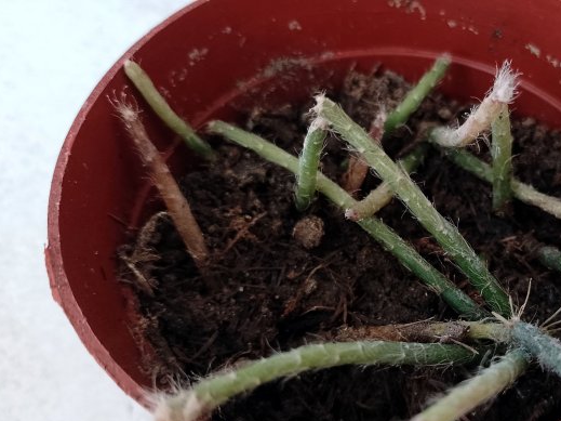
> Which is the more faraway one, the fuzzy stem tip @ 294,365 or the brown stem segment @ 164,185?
The brown stem segment.
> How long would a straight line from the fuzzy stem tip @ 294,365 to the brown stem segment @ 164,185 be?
Approximately 32 millimeters.
